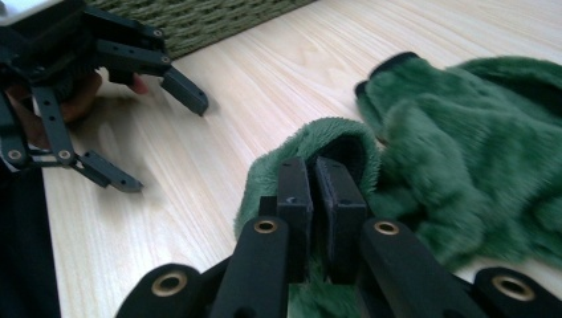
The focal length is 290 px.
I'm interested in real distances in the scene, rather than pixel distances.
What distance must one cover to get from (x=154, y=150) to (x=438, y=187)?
0.660 ft

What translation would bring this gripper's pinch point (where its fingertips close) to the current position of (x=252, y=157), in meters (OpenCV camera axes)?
(-0.030, -0.008, 0.101)

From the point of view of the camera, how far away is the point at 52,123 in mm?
172

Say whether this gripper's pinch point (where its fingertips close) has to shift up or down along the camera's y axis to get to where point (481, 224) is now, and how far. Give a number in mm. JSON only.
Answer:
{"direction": "down", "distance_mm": 23}

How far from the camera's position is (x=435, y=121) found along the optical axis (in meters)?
0.158

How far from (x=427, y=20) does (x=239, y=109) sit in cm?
20.7

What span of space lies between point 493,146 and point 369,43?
6.74 inches

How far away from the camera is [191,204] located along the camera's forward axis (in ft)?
0.647

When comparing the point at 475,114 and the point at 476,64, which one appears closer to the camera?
the point at 475,114

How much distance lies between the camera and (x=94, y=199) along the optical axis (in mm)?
211

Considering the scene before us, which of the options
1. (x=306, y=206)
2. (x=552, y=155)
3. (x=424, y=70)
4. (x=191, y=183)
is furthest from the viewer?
(x=191, y=183)

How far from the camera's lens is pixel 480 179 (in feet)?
0.442

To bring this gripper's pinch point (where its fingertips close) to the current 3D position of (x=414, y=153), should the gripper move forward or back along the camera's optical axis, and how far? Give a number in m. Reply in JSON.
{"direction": "forward", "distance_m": 0.024}

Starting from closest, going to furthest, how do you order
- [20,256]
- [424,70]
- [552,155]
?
[552,155] < [424,70] < [20,256]

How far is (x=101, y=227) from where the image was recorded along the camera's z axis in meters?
0.196

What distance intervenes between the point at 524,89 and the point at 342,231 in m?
0.205

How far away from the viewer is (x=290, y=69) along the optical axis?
10.47 inches

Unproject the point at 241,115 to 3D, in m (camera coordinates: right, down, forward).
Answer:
(-0.032, -0.036, 0.240)

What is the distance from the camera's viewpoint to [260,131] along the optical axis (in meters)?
0.227

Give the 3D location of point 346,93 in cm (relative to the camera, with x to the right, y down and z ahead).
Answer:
(5.5, -5.4, 23.8)

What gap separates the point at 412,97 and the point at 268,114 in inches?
4.31

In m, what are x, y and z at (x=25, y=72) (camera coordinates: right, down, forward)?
(-0.149, -0.051, 0.167)

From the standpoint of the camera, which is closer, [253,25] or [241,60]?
[241,60]

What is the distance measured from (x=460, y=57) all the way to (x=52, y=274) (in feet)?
1.325

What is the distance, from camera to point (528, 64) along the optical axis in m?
0.186

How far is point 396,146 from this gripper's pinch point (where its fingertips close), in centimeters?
5.8
